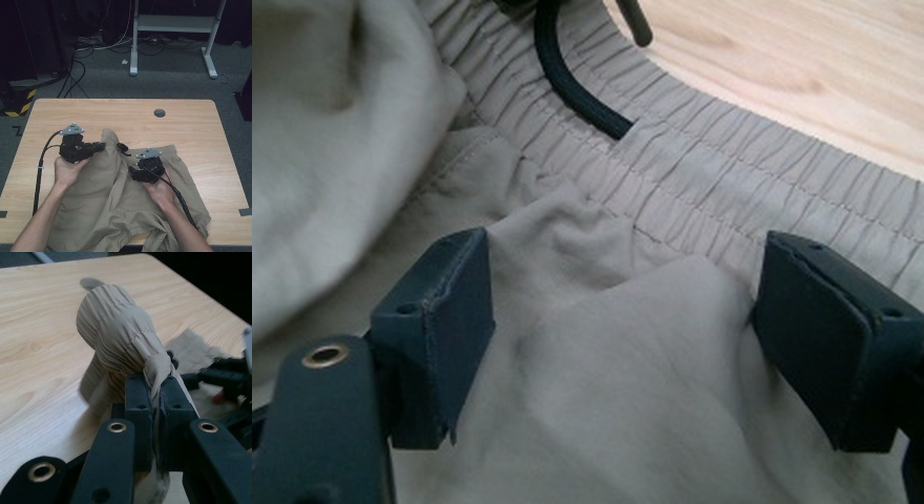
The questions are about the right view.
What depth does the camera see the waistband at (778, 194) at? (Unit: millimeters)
Somewhere near 120mm.

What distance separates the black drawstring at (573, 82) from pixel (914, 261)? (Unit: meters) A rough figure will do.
Looks like 0.10m.

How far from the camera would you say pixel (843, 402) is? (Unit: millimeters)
It's about 73mm away.

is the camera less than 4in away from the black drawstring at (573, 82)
No.

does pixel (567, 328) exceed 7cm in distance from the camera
Yes.

